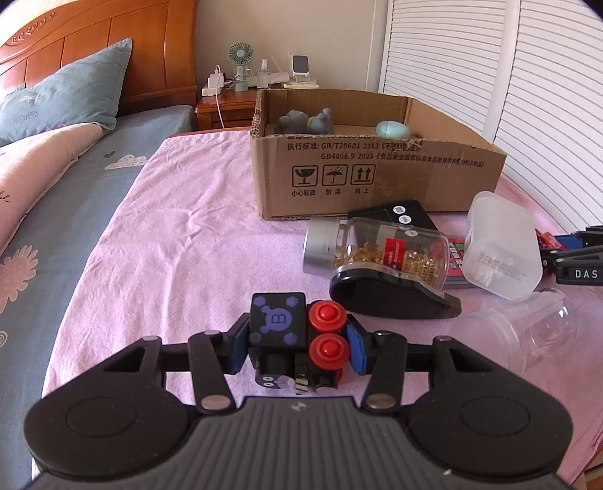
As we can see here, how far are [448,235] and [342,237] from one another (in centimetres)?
13.4

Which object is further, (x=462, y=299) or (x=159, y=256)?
(x=159, y=256)

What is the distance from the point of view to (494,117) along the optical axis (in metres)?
0.521

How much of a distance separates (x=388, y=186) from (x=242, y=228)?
0.428 ft

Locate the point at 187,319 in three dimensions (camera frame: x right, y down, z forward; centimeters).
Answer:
(-7.1, 4.2, 16.7)

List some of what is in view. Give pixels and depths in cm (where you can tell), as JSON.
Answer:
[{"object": "clear plastic cup", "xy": [528, 327]}, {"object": "open cardboard box", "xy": [376, 177], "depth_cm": 22.3}, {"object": "black toy train car", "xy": [279, 329], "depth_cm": 12.4}]

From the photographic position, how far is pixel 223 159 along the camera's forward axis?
0.334 m

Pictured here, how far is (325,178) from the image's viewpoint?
21.8 cm

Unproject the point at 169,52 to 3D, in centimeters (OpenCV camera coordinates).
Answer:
(-48.5, -75.5, 76.5)

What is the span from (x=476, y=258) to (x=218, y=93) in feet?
3.387

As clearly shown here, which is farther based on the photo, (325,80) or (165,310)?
(325,80)

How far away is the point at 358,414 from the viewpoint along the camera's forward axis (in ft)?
0.182

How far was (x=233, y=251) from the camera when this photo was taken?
21.3cm

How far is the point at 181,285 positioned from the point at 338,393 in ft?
0.417

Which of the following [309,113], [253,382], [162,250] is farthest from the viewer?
[309,113]

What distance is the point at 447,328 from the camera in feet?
0.538

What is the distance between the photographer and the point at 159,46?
0.741 metres

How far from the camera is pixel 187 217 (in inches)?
9.61
